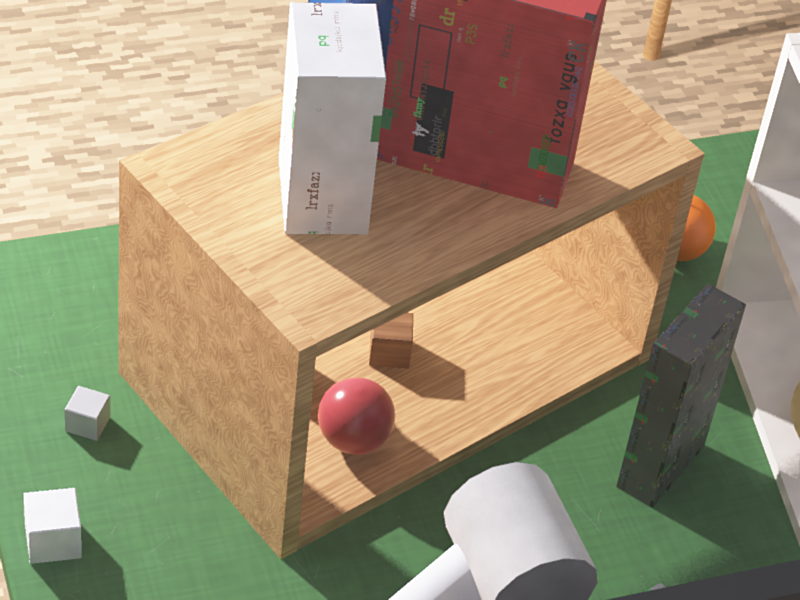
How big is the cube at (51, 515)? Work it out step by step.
Real size ≈ 5.7 cm
Edge pixels: (49, 491), (56, 560)
Size in pixels = sqrt((56 - 49)^2 + (560 - 491)^2) = 69 px
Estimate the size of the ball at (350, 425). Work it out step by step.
Real size ≈ 6.6 cm
Edge pixels: (339, 450), (373, 381)
Size in pixels = sqrt((373 - 339)^2 + (450 - 381)^2) = 77 px
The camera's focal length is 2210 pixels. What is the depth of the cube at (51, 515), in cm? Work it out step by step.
Distance = focal length * real size / size in pixels = 2210 * 5.7 / 69 = 182.6 cm
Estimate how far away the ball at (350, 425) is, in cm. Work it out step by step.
Distance = focal length * real size / size in pixels = 2210 * 6.6 / 77 = 189.4 cm
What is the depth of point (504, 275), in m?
2.088
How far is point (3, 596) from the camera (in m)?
2.840
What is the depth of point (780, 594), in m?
1.154
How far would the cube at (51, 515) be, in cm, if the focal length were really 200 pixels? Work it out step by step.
Distance = focal length * real size / size in pixels = 200 * 5.7 / 69 = 16.5 cm
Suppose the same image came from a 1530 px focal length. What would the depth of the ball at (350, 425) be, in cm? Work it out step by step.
Distance = focal length * real size / size in pixels = 1530 * 6.6 / 77 = 131.1 cm
